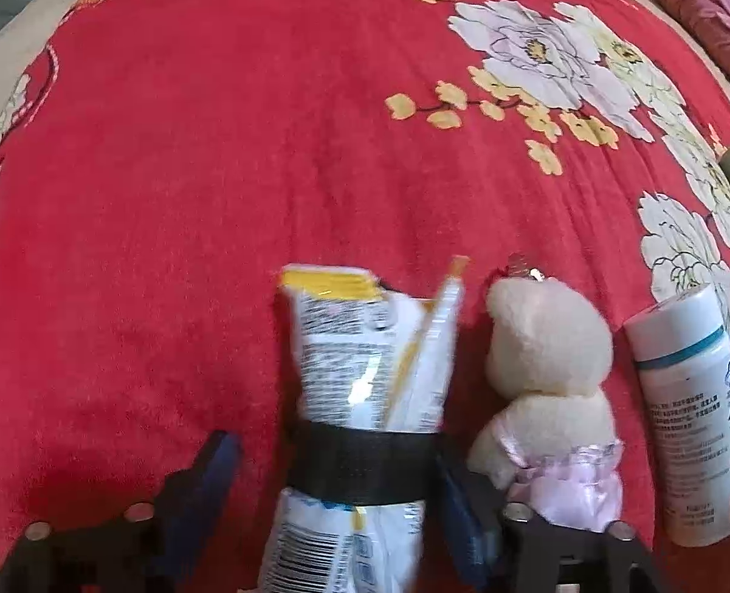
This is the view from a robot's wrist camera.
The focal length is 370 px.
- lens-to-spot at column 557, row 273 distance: 13.8cm.
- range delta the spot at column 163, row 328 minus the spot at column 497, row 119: -5.9cm.
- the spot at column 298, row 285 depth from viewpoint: 10.8cm.
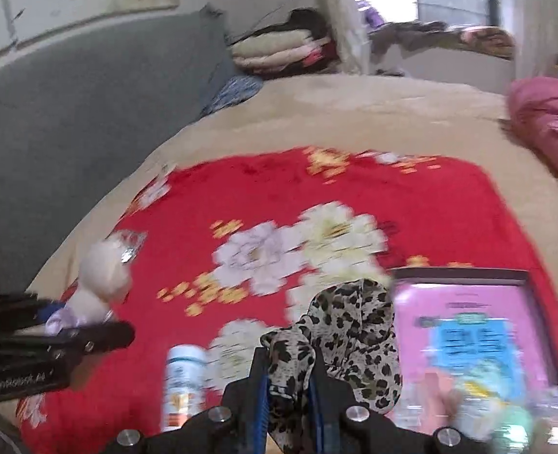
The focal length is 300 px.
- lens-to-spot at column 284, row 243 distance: 50.6cm.
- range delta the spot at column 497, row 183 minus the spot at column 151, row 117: -50.2cm.
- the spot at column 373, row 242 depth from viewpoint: 47.0cm.
